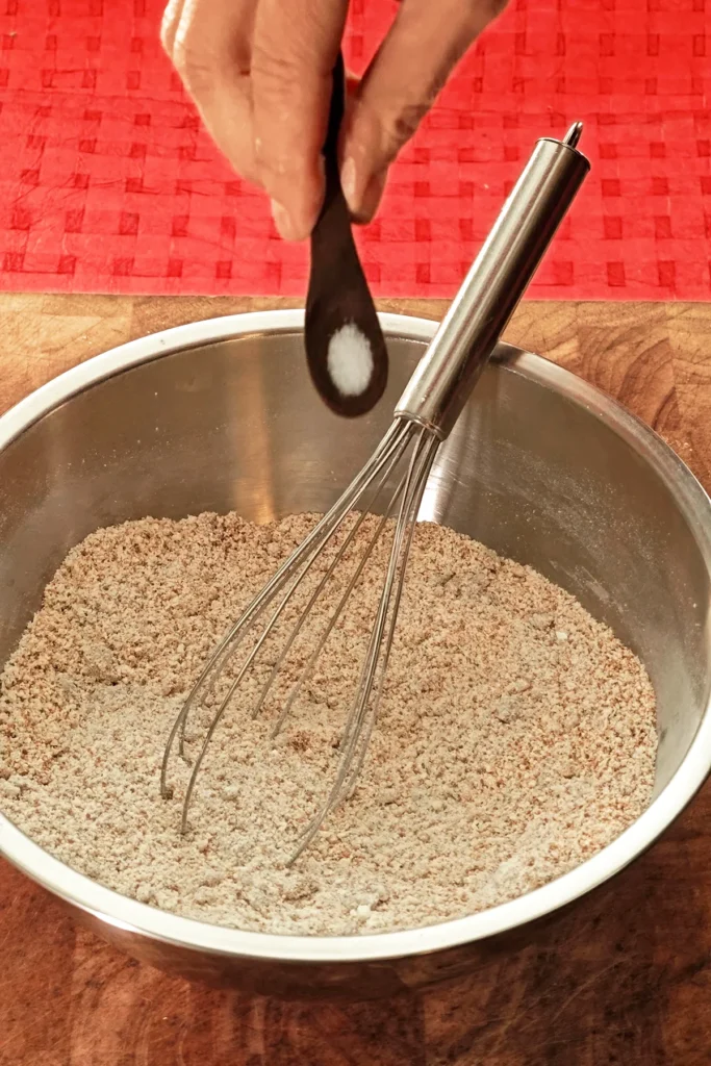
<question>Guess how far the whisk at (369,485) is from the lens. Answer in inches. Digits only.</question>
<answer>21.3</answer>
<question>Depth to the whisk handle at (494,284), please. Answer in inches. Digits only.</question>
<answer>19.8</answer>
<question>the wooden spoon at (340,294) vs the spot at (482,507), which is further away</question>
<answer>spot at (482,507)</answer>
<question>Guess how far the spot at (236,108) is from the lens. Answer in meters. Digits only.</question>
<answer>0.459</answer>
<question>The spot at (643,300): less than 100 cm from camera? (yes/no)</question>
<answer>yes</answer>
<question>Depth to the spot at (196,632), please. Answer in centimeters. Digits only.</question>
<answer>58.5</answer>
